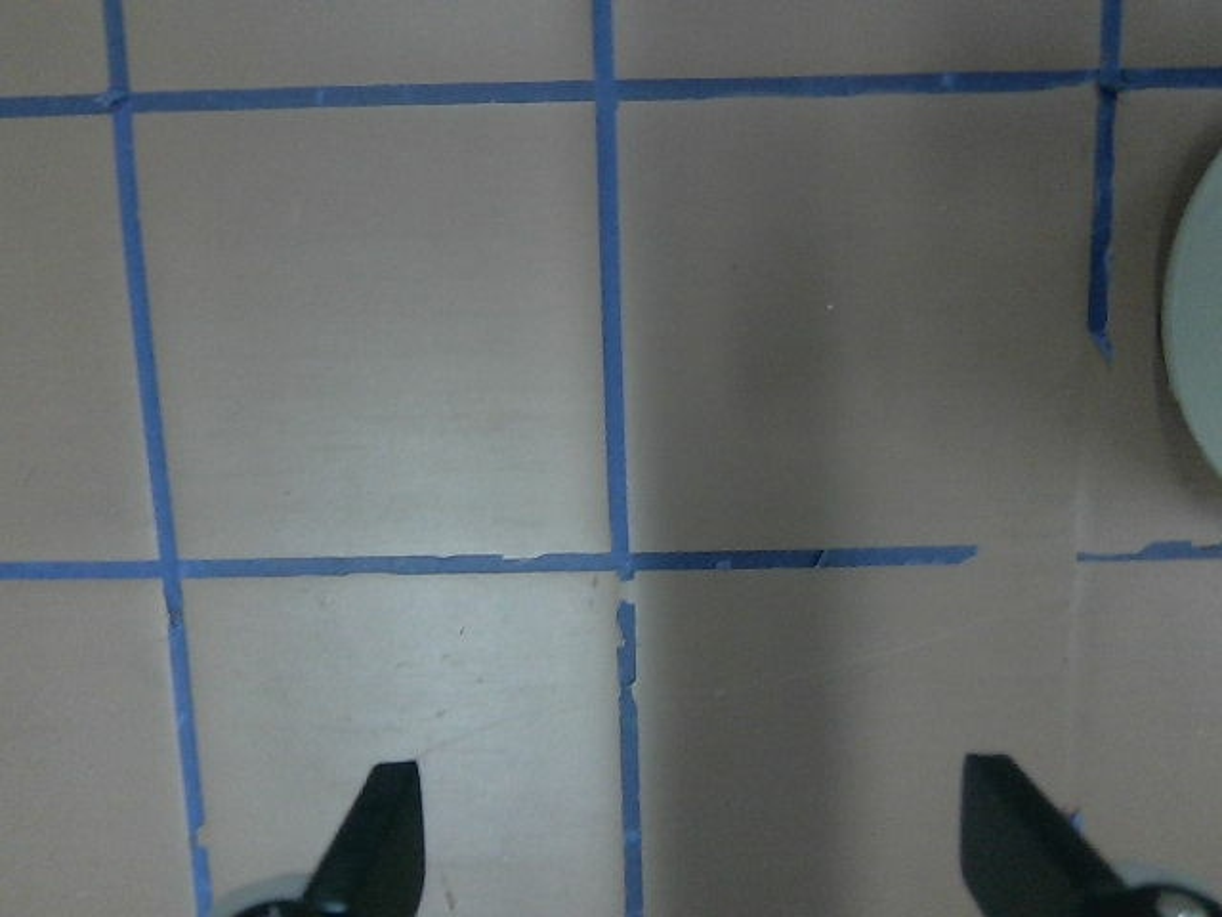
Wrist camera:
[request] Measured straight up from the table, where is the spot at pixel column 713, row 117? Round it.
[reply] Its height is 0 centimeters.
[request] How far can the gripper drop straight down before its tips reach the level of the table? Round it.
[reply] The tips are 30 centimeters up.
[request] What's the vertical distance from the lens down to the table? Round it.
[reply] It's 45 centimeters up.
